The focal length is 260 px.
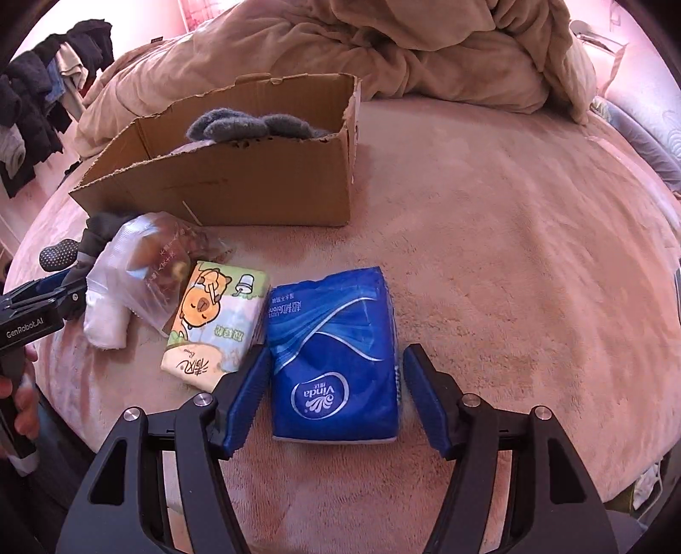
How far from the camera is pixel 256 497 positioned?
8.9cm

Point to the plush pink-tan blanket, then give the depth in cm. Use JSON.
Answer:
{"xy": [510, 255], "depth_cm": 13.7}

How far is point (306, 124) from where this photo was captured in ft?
0.35

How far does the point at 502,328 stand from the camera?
0.11m

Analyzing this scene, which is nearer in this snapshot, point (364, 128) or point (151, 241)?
point (151, 241)

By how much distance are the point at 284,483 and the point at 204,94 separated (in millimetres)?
305

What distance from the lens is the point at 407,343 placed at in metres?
0.12

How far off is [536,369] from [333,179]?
14.5 centimetres

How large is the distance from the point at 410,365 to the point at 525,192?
0.18 metres

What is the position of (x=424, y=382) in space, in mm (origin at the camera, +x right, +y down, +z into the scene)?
(32, 37, 86)

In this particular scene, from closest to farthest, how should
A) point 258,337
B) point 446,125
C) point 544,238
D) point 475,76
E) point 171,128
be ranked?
1. point 258,337
2. point 544,238
3. point 171,128
4. point 446,125
5. point 475,76

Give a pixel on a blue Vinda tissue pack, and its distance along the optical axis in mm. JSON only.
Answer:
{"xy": [332, 353], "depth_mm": 101}

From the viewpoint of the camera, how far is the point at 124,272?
103mm

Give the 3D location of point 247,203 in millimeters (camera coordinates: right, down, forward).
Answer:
(-55, -47, 151)

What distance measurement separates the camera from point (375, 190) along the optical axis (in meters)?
0.18

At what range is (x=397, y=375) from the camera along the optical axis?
97 millimetres

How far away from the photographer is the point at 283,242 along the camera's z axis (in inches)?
6.33

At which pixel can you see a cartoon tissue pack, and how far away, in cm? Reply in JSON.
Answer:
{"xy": [212, 323], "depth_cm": 10.9}

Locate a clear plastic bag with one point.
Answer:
(144, 264)

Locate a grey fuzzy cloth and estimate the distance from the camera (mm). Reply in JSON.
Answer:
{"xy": [251, 124], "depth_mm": 99}

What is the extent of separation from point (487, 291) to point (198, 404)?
143 mm

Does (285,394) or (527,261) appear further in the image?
(527,261)
